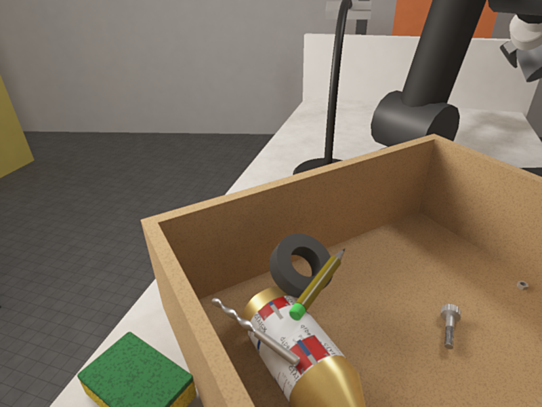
I want the depth gap: how far behind the sponge at <136, 377> is pixel <391, 184>?
Answer:
approx. 18.5 cm
From where this photo was taken, how far away is the marker at <316, 287>?
Answer:
approx. 33.5 cm
How much distance separates the camera from pixel <486, 17>?
Answer:
approx. 150.7 cm
Work out how far pixel <484, 11> is from the camera's viewpoint.
Answer:
approx. 150.1 cm
How far does pixel <207, 196> lie from the point of view of this shot?
Answer:
approx. 217.5 cm
Quick one: depth of pixel <104, 344>?
Answer:
approx. 38.4 cm
Tell me if pixel <503, 296> is nearer to the camera than 20 cm.
Answer:
no
